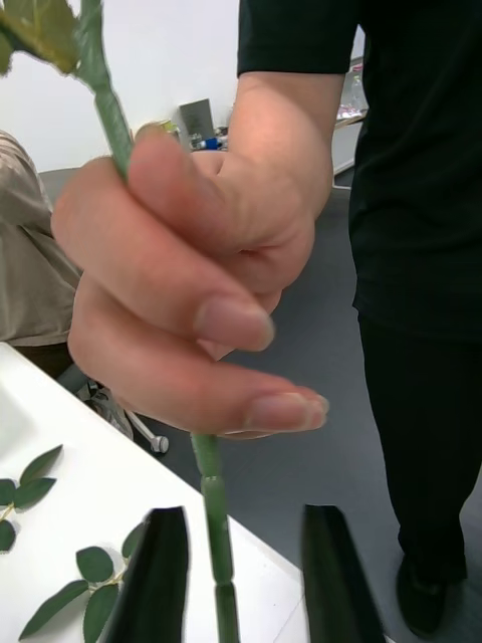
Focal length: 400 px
Measured from the camera, the closer of pixel [301, 295] and pixel [199, 616] is pixel [199, 616].
Measured from the camera, the closer of pixel [457, 445] and pixel [324, 300] is pixel [457, 445].
Measured from the camera, the closer of pixel [333, 295] and pixel [119, 583] is pixel [119, 583].
The distance from the camera to pixel [95, 586] is 42.4 centimetres.
The distance from pixel [333, 295] to pixel [95, 586] is 199.7 centimetres.
The Euclidean distance from pixel [119, 583] to pixel [457, 445] measures 50.9 centimetres.
